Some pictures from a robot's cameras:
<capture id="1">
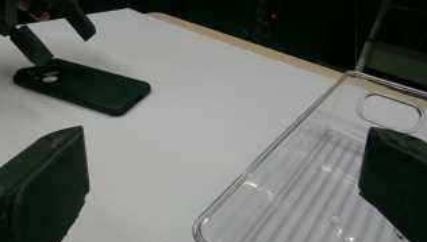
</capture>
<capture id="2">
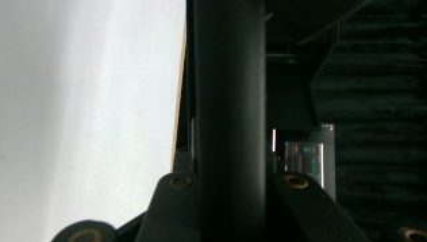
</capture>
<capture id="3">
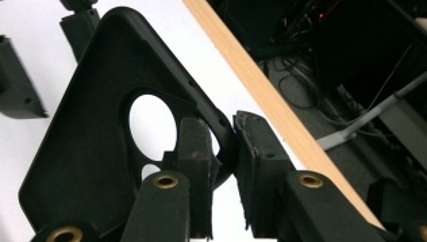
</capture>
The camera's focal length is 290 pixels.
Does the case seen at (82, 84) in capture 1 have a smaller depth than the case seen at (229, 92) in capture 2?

no

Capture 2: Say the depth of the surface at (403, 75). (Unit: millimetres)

2238 mm

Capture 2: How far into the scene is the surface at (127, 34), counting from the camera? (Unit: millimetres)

281 mm

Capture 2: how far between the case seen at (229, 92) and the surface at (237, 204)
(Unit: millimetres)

22 mm

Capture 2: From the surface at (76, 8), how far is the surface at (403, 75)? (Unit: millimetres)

2543 mm

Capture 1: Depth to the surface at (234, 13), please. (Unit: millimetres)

1700 mm

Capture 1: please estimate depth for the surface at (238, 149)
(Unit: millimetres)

299 mm

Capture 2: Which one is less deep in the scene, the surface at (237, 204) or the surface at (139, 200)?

the surface at (237, 204)

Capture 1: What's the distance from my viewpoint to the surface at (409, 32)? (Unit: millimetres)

1704 mm

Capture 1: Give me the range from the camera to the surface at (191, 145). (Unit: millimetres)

296 mm

